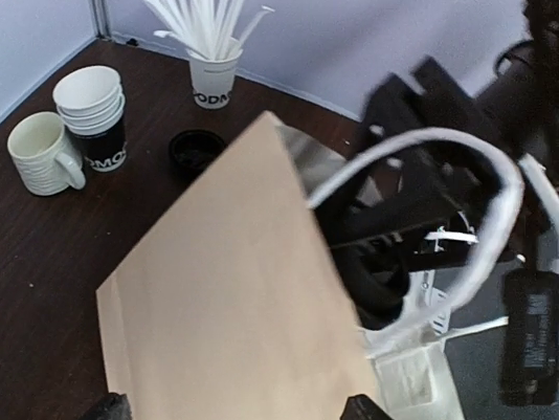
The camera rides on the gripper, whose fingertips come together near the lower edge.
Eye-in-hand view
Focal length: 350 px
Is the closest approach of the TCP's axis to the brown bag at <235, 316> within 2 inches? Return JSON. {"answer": true}
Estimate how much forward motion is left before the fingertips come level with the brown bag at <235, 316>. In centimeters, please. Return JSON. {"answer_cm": 8.6}
